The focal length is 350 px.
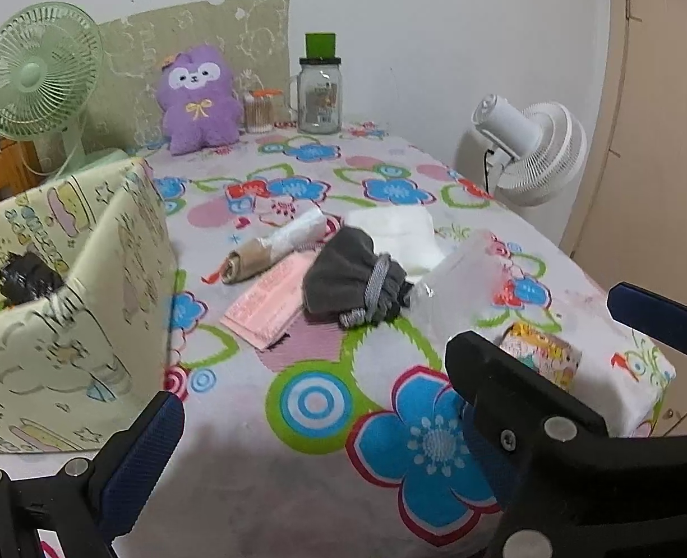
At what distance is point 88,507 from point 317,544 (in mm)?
103

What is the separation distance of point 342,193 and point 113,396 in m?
0.318

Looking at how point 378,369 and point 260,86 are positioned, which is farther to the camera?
point 260,86

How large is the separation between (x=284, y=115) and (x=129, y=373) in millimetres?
664

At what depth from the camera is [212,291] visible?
0.241 m

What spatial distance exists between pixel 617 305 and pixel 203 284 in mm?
266

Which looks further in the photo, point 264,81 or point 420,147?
point 420,147

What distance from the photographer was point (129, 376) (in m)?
0.117

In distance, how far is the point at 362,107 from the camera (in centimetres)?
72.2

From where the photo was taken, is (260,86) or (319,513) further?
(260,86)

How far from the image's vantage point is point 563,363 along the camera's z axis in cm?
16.7

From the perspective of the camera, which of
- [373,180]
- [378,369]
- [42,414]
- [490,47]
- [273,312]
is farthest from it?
[490,47]

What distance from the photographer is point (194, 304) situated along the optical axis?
227 millimetres

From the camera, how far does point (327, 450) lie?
15.2 centimetres

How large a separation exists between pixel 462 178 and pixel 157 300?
0.410 m

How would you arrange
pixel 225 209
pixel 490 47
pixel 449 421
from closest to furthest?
pixel 449 421 → pixel 225 209 → pixel 490 47

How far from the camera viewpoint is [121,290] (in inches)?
4.94

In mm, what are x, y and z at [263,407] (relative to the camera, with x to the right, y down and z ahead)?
(-42, 67, 169)

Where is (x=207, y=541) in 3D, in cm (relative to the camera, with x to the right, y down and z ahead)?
(-5.8, 11.4, 10.9)

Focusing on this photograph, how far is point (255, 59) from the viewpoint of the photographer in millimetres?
581

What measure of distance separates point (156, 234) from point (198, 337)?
7.2 cm

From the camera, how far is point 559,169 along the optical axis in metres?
0.621

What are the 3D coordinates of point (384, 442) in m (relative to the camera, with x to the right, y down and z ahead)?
(0.021, 0.080, 0.157)
